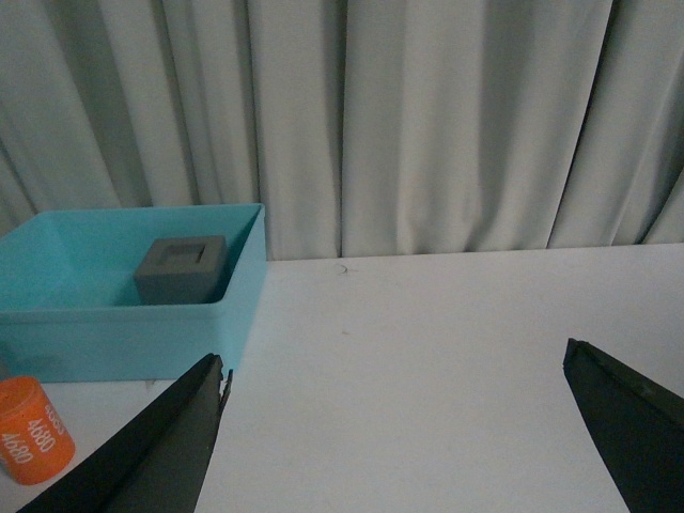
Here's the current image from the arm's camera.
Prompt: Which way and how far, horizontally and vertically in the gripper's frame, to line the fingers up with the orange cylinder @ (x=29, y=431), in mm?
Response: 255 left, then 212 down

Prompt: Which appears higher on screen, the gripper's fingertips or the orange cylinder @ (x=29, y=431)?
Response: the gripper's fingertips

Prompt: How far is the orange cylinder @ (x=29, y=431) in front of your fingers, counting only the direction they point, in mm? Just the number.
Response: 144

